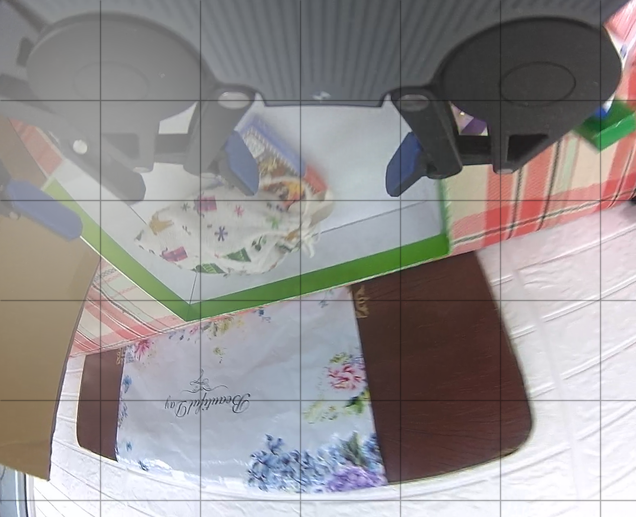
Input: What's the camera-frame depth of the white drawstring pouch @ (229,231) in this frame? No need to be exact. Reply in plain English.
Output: Close to 22cm.
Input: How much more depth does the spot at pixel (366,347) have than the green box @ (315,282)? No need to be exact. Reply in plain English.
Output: About 7cm further away.
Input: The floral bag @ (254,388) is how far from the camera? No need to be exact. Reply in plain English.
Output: The floral bag @ (254,388) sits about 36cm away.
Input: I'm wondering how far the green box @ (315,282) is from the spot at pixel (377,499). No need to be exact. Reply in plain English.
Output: Looks like 25cm.
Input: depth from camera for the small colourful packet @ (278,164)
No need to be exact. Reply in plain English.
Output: Depth: 22cm.
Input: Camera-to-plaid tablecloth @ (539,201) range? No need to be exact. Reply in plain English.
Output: It's roughly 28cm from the lens.
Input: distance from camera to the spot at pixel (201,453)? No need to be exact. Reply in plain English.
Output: 33cm.
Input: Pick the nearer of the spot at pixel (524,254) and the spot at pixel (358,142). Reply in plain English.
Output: That's the spot at pixel (358,142).
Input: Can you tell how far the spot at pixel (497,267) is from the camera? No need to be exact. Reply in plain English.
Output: 35cm, roughly.
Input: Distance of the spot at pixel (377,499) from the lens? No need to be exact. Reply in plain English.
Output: I'd say 25cm.
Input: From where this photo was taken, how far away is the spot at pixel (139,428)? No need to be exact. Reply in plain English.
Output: 39cm, roughly.
